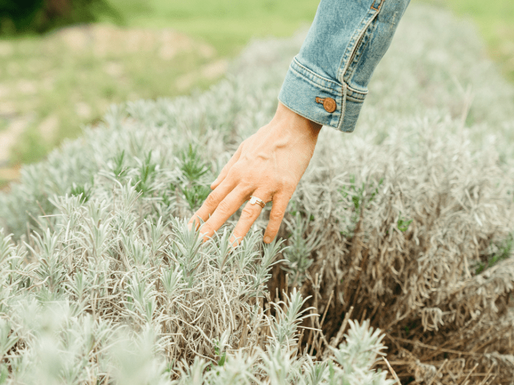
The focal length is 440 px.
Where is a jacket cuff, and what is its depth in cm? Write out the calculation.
Location: (319, 97)
Endpoints: (284, 80), (358, 117)
Size in pixels = √((358 - 284)² + (117 - 80)²) = 83 px
Physical size ≈ 10.0 cm
Depth = focal length · physical size / size in pixels = 440 · 10.0 / 83 = 53.0 cm
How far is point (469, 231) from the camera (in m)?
0.625
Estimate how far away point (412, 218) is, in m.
0.634
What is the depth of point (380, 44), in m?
0.526
